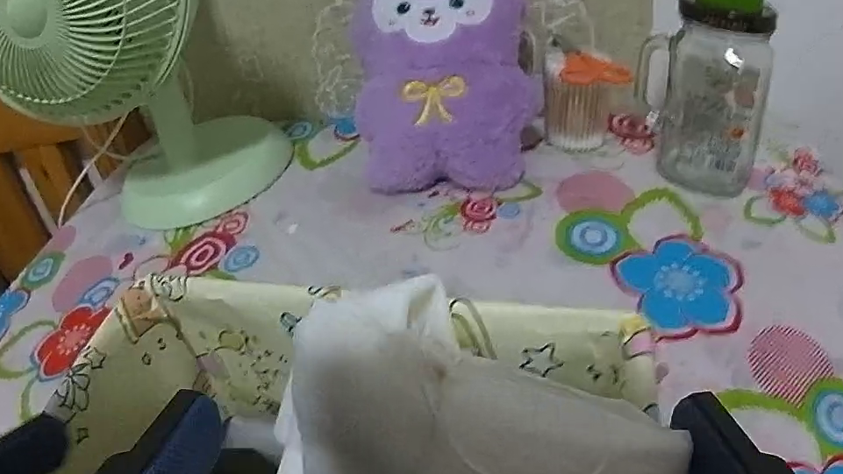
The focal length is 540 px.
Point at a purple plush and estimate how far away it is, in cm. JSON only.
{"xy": [446, 102], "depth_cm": 36.6}
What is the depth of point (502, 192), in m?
0.393
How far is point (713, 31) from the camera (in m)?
0.303
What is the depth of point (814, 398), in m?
0.224
